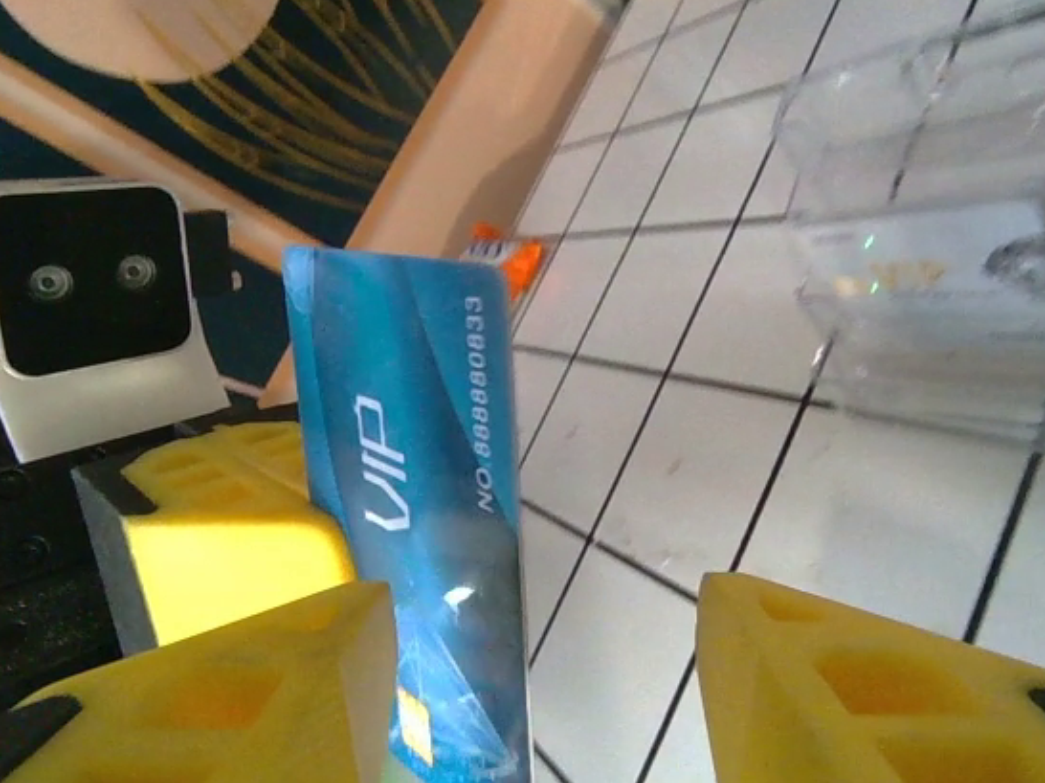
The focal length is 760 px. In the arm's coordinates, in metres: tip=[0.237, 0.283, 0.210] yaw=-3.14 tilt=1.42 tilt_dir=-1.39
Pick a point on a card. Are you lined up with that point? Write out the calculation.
Card: at (420, 504)
Spot straight below the gripper: (542, 618)
Offset right in the image ≈ -0.009 m
Offset up in the image ≈ 0.015 m
Image right, in the arm's axes = (cos(yaw), sin(yaw)) = (cos(-3.14), sin(-3.14)) = (-1.000, -0.002)
Image up, in the arm's axes = (-sin(yaw), cos(yaw)) = (0.002, -1.000)
Move = offset right × image right + offset up × image up = -0.009 × (-1.000, -0.002) + 0.015 × (0.002, -1.000) = (0.009, -0.015) m
New position = tip + move = (0.237, 0.283) + (0.009, -0.015) = (0.246, 0.268) m
Distance to move = √(0.009² + (-0.015)²) = 0.017 m
Lined up (within 0.02 m)? 0.017 < 0.02, so yes
